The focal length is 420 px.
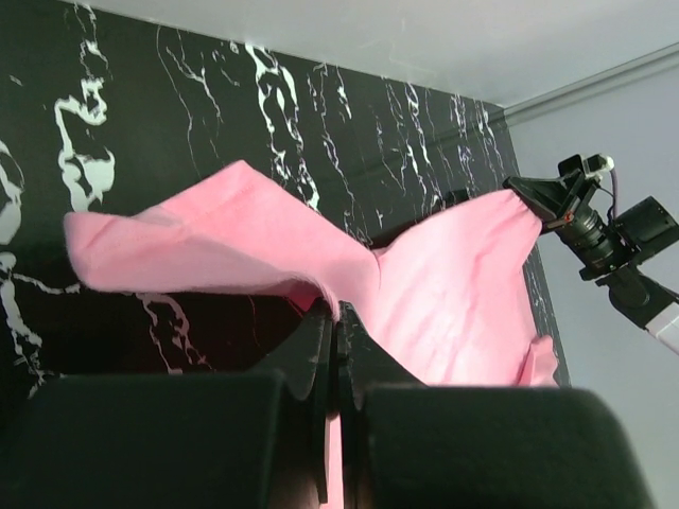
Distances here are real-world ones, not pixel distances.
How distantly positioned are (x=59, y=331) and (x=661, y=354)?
0.89m

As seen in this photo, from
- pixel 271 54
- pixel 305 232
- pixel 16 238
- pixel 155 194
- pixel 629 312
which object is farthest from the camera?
pixel 629 312

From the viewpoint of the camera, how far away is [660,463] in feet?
2.52

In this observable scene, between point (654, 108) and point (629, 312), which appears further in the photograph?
point (654, 108)

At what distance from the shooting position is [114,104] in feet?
0.63

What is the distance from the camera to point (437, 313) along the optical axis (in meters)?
0.39

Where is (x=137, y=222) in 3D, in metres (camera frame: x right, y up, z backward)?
(-0.086, 0.015, -0.173)

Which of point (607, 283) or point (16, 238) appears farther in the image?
point (607, 283)

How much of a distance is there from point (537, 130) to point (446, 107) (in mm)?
337

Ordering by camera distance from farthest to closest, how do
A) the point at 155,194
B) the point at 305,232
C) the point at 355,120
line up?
the point at 355,120, the point at 305,232, the point at 155,194

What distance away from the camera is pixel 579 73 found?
0.65m

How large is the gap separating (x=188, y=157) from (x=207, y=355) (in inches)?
4.08

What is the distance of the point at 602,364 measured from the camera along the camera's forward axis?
77.3cm

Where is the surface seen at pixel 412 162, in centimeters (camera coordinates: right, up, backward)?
(7.2, 9.7, -41.8)

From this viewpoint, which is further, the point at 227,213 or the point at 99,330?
the point at 227,213

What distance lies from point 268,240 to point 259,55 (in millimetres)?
131

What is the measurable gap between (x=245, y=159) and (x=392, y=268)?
6.28 inches

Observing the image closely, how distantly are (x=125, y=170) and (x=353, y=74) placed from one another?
0.24 metres

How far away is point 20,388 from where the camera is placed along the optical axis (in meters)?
0.15

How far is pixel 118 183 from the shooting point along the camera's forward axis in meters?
0.19

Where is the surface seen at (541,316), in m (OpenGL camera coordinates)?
(0.341, -0.099, -0.700)

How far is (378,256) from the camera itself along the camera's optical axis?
1.112 ft

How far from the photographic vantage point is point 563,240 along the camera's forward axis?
0.59 metres
